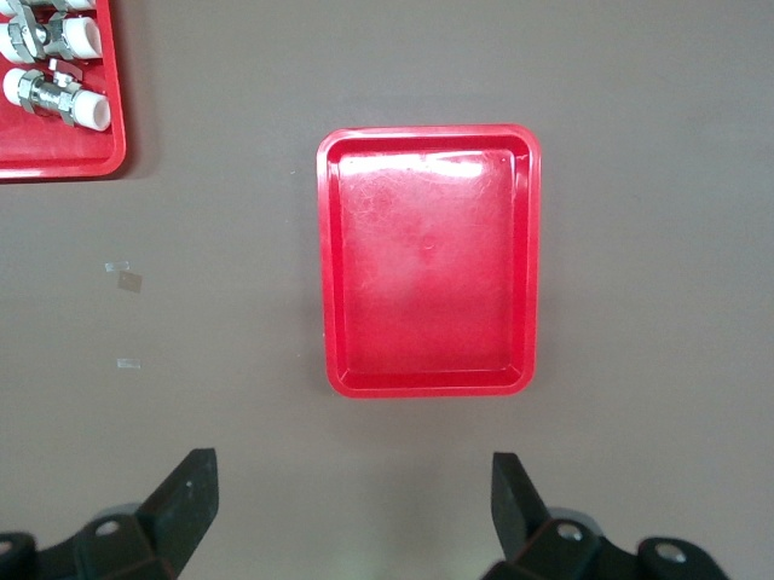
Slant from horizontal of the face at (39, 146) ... 0 deg
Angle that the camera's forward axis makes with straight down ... 10 deg
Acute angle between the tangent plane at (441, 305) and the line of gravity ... 90 deg
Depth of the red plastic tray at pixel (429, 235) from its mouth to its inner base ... 3.1 cm
